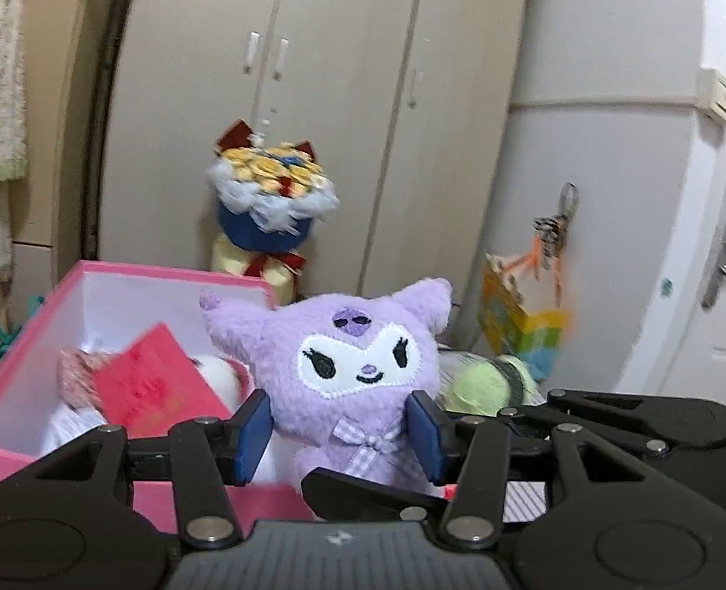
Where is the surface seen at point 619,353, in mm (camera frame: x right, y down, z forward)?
(512, 115, 772)

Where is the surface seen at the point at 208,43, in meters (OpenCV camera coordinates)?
(-0.354, -0.594, 0.878)

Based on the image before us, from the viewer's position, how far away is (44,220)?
98.3 cm

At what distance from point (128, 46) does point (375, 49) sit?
614 millimetres

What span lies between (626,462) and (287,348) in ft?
0.38

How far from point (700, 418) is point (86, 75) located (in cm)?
139.1

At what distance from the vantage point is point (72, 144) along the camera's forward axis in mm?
987

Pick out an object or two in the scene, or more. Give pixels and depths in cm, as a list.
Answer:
- purple plush toy (349, 370): 15.6 cm
- pink box (35, 441): 26.3 cm

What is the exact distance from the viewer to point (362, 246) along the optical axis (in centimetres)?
120.1

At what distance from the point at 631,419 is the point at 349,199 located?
1050mm

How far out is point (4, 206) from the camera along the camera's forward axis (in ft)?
2.93

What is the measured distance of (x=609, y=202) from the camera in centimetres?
83.7

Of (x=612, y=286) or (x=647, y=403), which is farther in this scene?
(x=612, y=286)

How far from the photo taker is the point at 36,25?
764 mm

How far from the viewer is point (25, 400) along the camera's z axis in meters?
0.25

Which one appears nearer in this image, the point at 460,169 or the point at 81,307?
the point at 81,307

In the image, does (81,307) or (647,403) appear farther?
(81,307)

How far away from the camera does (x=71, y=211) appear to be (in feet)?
3.50
